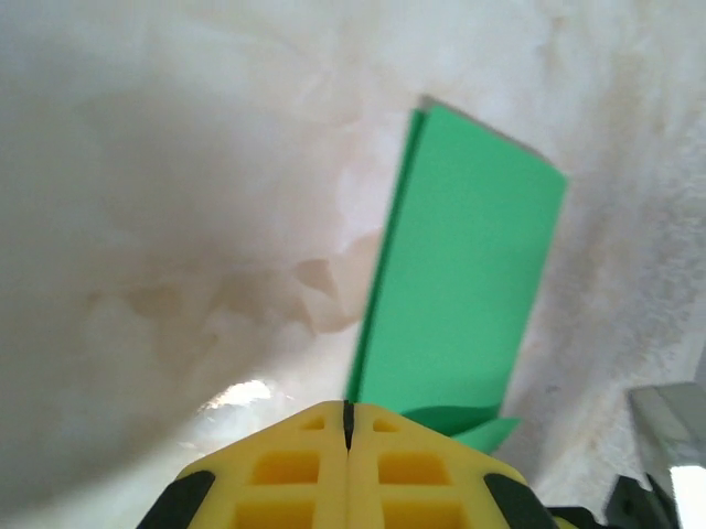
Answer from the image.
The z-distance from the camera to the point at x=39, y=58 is 6.2cm.
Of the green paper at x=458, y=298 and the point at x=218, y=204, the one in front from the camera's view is the point at x=218, y=204.
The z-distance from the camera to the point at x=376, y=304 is 12.1cm.
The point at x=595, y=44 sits 16.5cm from the camera.
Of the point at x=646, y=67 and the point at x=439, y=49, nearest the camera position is the point at x=439, y=49.
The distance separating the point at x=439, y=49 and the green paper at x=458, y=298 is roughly 7.7cm.
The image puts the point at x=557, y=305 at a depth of 20.3cm.
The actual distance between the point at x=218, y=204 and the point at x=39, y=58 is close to 3.5cm.
